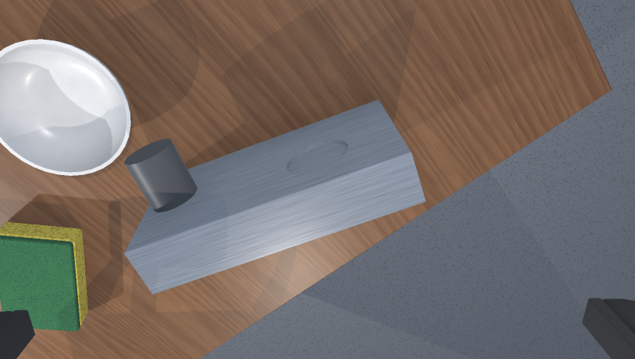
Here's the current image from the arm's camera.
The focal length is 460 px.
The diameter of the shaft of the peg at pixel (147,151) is 3.7 cm.
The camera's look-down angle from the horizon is 63 deg.
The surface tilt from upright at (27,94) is 62 deg.
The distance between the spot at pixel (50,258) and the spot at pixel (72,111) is 13.5 cm.
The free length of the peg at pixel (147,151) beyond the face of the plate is 4.3 cm.
